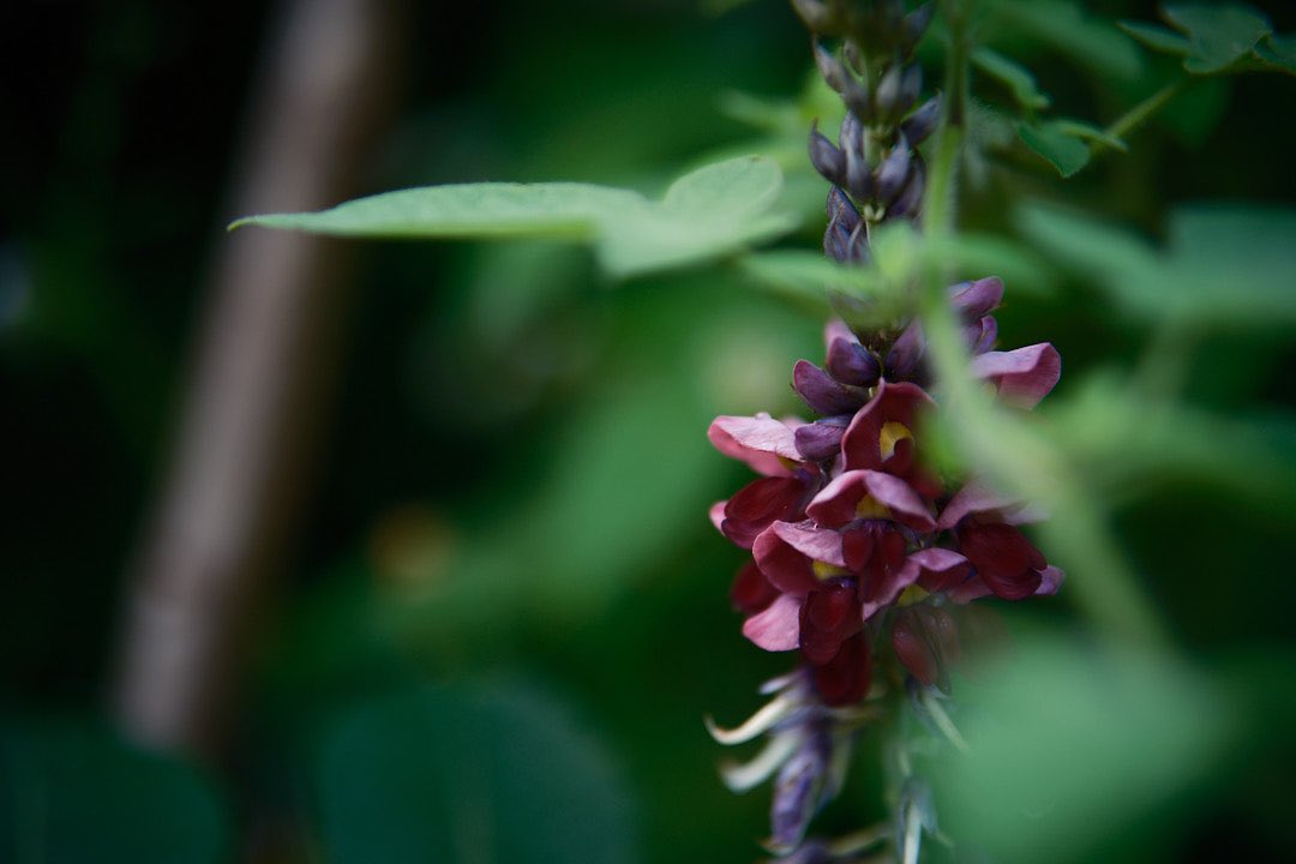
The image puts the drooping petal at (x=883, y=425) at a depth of 0.202 m.
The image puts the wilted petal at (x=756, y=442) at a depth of 0.207 m.
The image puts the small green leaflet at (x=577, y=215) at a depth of 0.197 m.
